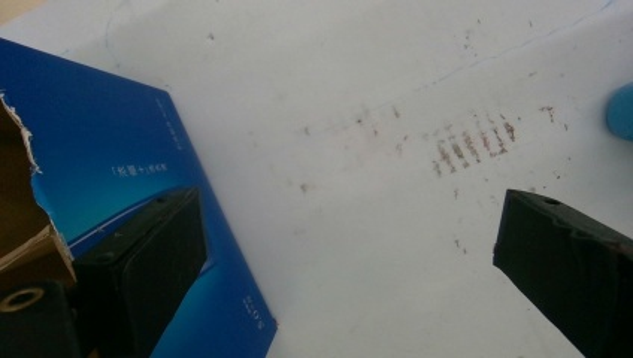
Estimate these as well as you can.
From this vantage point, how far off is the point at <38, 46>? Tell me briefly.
Looks like 0.301 meters.
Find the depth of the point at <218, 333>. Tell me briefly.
About 0.220 meters.
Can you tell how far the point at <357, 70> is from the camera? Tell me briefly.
Estimated at 0.275 meters.
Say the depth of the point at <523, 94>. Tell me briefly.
Somewhere near 0.264 meters.
